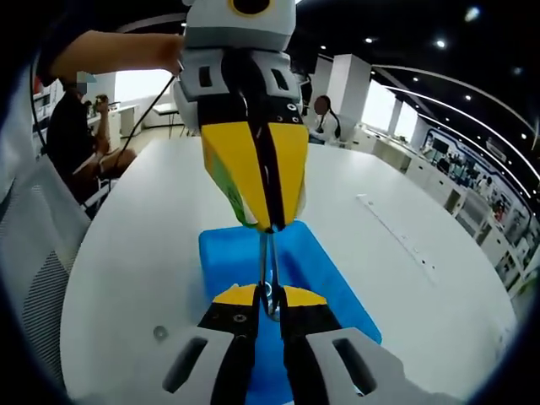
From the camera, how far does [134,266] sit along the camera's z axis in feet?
0.536

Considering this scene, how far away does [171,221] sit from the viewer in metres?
0.242

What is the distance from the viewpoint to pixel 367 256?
25.1 cm

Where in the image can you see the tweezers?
[271,253]

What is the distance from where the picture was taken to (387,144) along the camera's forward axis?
2.463 meters

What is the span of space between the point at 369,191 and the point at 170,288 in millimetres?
518

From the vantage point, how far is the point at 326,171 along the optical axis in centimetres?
51.6

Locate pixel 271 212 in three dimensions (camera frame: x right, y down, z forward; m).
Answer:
(0.000, 0.003, 0.079)

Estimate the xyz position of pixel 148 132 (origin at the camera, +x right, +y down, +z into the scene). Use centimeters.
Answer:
(-280.1, -168.7, 307.8)

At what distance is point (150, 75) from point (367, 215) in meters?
4.682

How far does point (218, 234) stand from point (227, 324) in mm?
120

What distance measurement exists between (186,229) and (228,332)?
0.208 m

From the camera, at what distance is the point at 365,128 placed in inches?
123.58

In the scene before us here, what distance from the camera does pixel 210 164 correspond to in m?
0.075

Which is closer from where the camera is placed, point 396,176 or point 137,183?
point 137,183

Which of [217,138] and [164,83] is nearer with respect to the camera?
[217,138]

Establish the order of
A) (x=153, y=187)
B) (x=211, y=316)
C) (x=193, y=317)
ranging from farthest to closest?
(x=153, y=187) → (x=193, y=317) → (x=211, y=316)

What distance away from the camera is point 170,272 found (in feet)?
0.571
